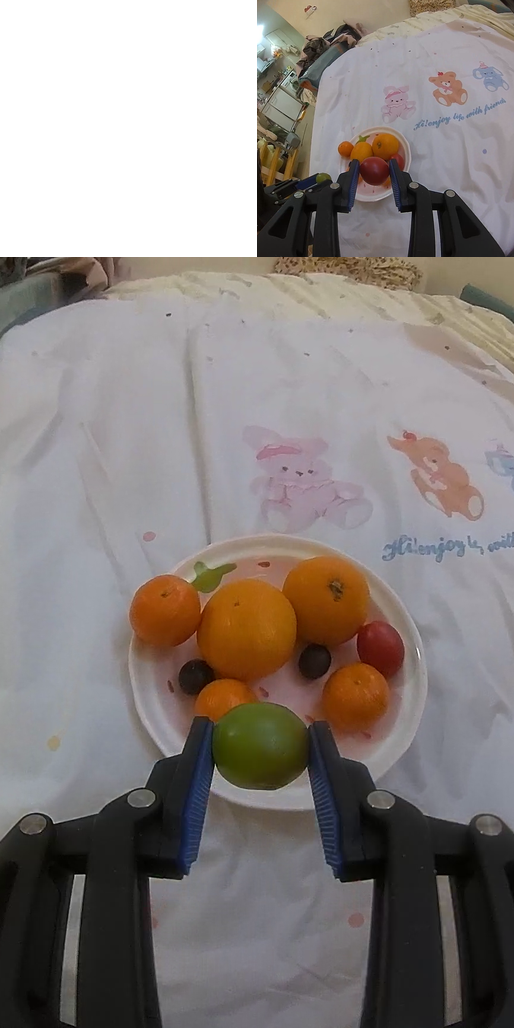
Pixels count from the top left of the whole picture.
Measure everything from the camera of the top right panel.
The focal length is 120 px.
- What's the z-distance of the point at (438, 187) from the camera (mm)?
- 204 millimeters.
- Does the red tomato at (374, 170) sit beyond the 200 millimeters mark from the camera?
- No.
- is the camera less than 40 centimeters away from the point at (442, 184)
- Yes.
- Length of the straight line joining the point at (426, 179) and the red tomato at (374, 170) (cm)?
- 16.1 centimeters.
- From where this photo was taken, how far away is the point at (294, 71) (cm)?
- 207.6 centimeters.
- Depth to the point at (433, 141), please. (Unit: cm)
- 25.8 centimeters.
